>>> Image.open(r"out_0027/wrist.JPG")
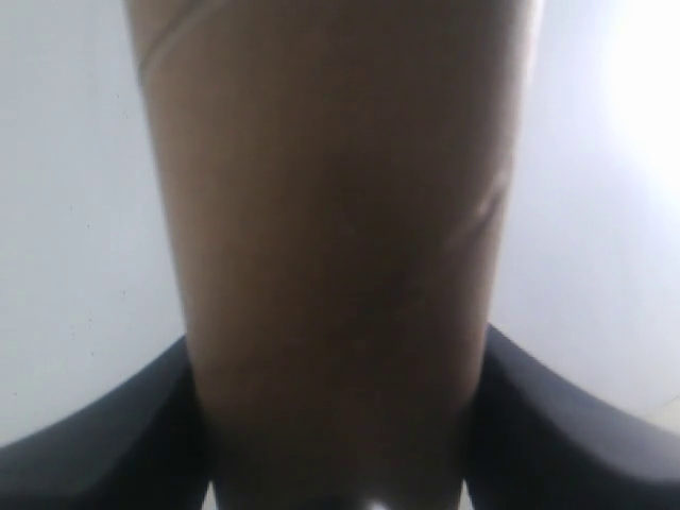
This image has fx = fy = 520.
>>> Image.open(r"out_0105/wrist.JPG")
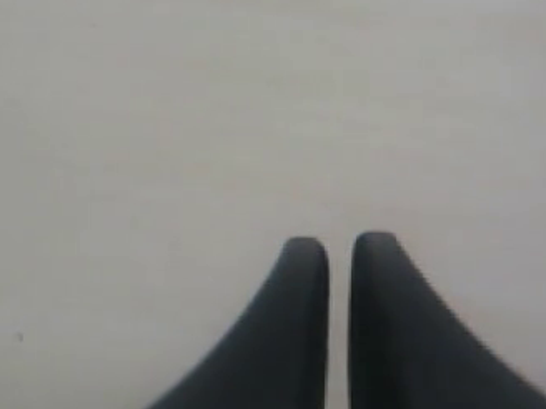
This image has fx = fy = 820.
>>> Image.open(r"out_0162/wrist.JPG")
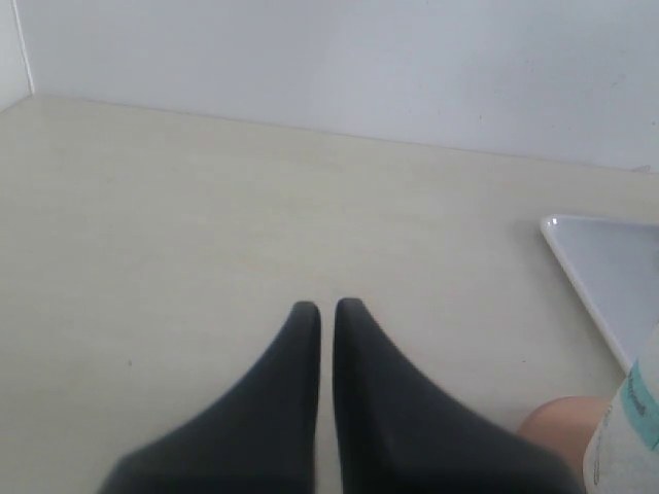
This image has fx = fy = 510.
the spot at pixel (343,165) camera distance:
61.4 cm
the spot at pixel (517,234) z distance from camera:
51.6 cm
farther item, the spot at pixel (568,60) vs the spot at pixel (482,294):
the spot at pixel (568,60)
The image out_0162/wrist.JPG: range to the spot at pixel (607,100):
62.5 cm
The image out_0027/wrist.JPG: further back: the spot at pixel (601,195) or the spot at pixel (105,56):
the spot at pixel (601,195)
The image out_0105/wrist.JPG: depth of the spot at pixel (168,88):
50.6 cm
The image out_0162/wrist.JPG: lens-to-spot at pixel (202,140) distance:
63.6 cm
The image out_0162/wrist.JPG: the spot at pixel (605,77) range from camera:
61.0 cm
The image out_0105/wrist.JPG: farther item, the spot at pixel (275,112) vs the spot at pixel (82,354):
the spot at pixel (275,112)
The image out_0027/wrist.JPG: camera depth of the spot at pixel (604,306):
113.5 cm
